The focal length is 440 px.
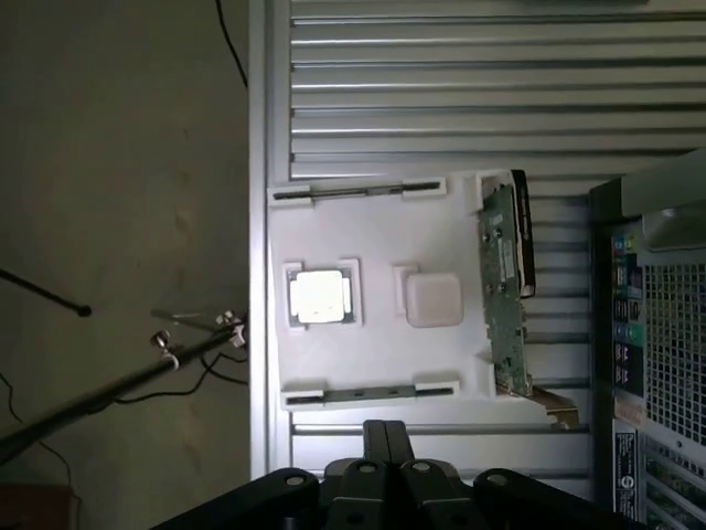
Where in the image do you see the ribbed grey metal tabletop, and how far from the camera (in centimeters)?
(441,87), 38.3 centimeters

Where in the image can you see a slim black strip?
(528, 237)

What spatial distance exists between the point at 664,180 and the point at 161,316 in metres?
1.258

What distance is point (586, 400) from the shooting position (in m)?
0.372

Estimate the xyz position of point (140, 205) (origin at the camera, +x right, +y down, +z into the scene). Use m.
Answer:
(-0.631, -0.191, 1.288)

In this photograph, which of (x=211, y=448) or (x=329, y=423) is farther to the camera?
(x=211, y=448)

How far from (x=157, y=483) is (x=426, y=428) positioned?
3.930 ft

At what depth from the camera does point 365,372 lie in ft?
1.220

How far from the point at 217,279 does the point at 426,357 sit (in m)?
1.004

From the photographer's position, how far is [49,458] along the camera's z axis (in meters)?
1.281

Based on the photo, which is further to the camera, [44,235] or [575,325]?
[44,235]

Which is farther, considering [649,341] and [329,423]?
[329,423]

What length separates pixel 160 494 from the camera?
4.149 ft

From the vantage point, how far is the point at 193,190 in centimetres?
127.5

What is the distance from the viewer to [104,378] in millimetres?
1275

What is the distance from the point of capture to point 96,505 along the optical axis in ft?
4.175

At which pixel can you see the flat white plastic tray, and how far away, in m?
(376, 250), 0.372 m

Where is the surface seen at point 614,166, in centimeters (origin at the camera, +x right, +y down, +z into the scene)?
(23.0, -9.1, 37.6)

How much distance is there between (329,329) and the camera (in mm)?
373

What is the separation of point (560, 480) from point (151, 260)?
1.213 meters

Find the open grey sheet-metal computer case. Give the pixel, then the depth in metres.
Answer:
(662, 331), 0.302 metres
